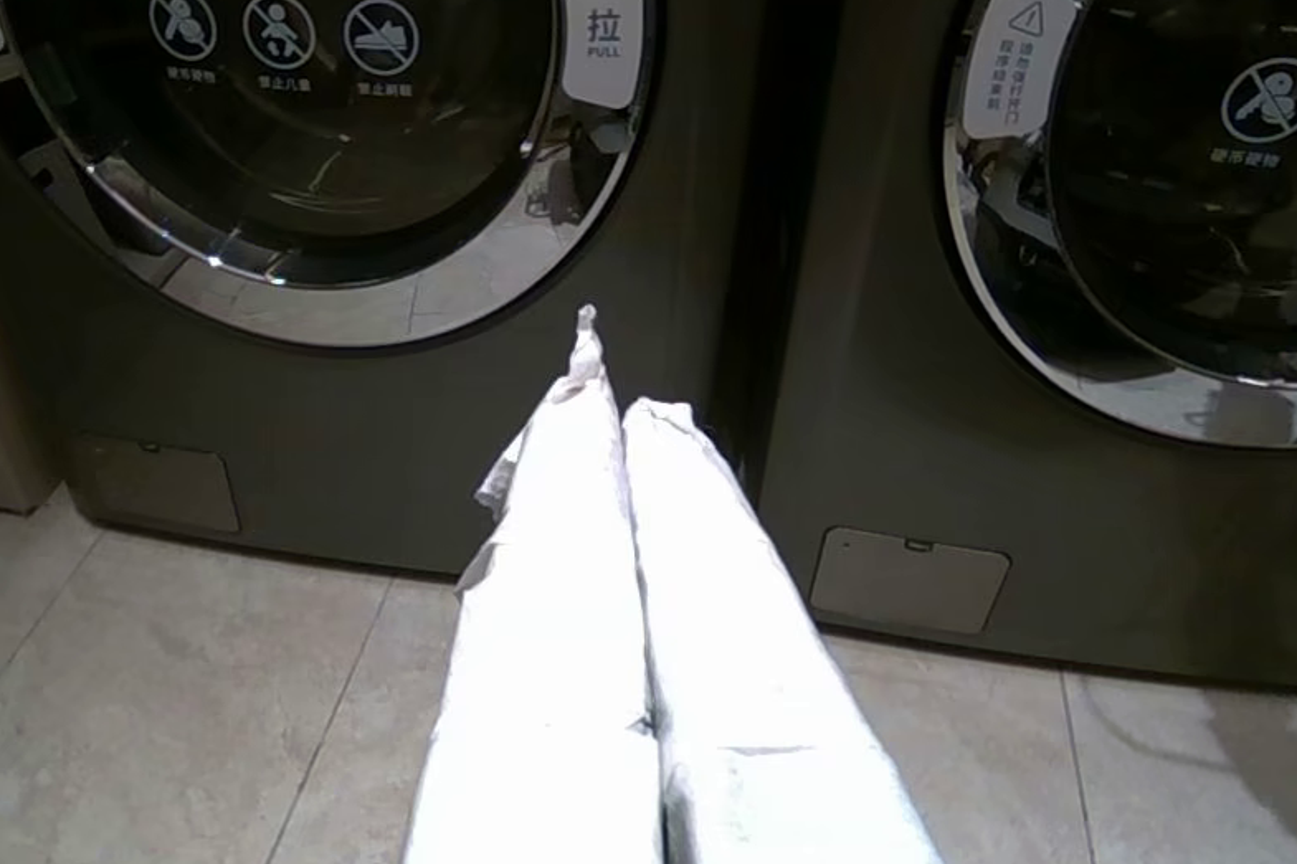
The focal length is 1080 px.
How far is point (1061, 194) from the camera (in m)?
0.735
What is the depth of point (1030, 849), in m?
0.899
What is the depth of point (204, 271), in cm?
91.9
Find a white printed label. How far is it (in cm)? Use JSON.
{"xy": [1021, 37], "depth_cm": 67.9}
